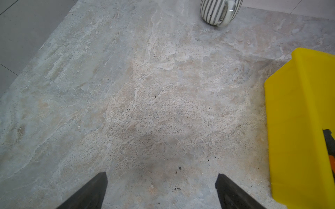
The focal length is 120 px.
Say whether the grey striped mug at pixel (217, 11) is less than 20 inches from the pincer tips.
yes

